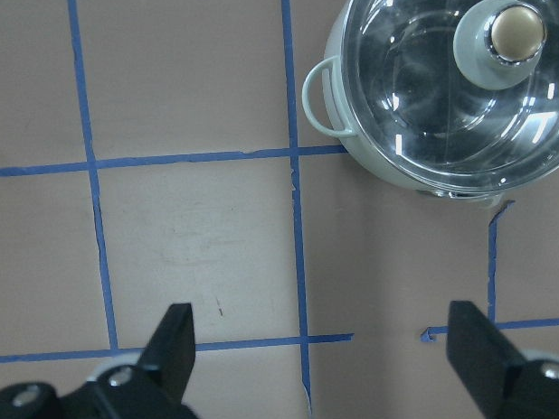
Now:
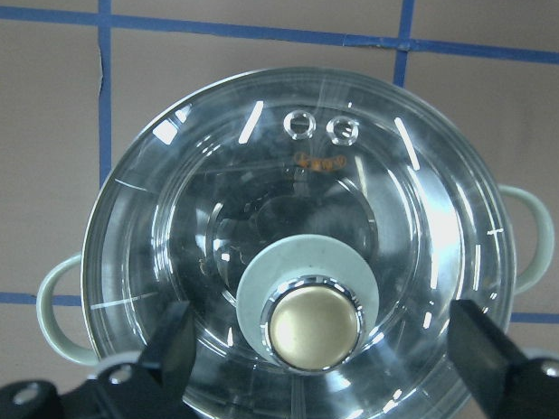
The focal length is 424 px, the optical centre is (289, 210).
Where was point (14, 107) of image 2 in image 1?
[221, 9]
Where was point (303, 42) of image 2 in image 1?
out of view
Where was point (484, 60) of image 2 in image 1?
out of view
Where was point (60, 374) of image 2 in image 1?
[263, 214]
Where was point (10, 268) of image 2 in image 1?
[224, 133]
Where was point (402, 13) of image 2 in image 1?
out of view
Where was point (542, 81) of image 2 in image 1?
out of view
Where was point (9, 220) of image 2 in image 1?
[222, 95]
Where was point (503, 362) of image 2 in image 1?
on the gripper
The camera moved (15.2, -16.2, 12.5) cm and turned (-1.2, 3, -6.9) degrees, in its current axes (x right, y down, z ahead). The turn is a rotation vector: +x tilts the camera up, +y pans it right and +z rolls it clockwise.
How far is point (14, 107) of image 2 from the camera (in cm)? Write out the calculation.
In image 1: (221, 9)
Lens distortion: small
With the camera's turn undone = (221, 9) rotated by (1.2, -3, 6.9) degrees = (223, -12)
Shift in x = 223 - 14 = 209 px
Pixels from centre = 223 - 289 = -66 px
Depth = (focal length × move right - pixels from centre × move ahead) / shift = (424 × 15.2 - (-66) × 12.5) / 209 = (6444.8 - (-825)) / 209 = 7269.8 / 209 = 34.8 cm
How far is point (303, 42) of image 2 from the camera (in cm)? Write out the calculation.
In image 1: out of view, so can't triangulate
Depth ≈ 34.8 cm
